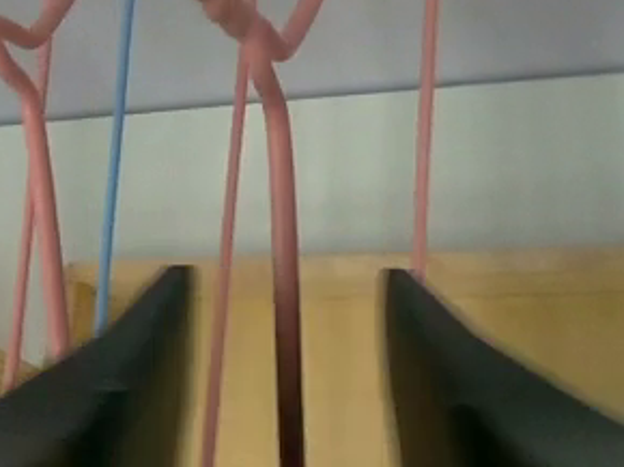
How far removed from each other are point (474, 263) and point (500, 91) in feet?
0.562

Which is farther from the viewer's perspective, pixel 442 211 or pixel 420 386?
pixel 442 211

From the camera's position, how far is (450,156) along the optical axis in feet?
2.149

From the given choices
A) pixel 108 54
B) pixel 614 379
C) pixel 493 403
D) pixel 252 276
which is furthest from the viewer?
pixel 108 54

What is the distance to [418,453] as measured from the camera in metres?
0.111

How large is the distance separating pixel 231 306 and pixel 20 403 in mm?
560

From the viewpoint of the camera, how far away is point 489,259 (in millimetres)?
563

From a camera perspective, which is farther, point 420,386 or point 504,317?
point 504,317

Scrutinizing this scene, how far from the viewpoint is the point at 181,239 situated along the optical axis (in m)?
0.689

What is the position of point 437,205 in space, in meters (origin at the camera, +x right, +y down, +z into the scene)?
(0.095, -0.022, 0.642)

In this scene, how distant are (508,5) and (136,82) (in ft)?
1.025

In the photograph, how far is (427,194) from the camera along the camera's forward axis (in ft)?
2.090

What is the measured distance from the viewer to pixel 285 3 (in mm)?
584

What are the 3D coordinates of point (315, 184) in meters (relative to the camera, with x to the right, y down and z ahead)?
(0.002, -0.040, 0.676)

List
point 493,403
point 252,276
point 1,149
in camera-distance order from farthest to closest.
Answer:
point 1,149, point 252,276, point 493,403

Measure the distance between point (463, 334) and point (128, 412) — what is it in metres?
0.044

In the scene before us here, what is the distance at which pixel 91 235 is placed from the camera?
2.339ft

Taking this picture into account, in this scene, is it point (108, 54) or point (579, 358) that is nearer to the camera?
point (579, 358)

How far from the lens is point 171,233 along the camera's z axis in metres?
0.693

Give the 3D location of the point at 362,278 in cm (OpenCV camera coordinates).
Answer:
(3.5, 3.1, 59.1)

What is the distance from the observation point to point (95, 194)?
72.9 cm

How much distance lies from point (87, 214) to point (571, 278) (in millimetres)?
401

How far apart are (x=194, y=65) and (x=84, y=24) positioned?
9.3 centimetres
